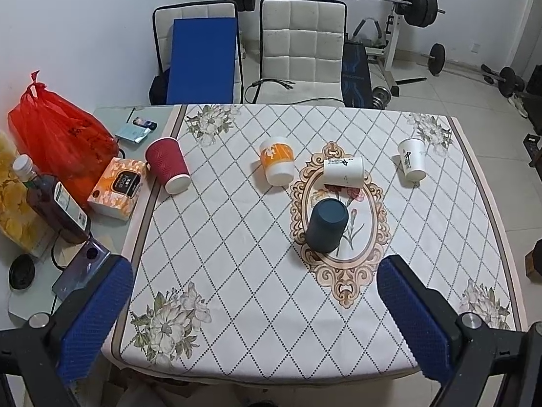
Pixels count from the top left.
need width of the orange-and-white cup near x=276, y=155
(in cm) Looks like 6.9 cm.
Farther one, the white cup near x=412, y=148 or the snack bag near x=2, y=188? Looks like the white cup.
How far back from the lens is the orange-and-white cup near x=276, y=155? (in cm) That's 64.0 cm.
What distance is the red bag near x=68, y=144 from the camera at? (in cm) About 59.1 cm.
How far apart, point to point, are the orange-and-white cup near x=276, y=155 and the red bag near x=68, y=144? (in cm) roughly 47.3 cm
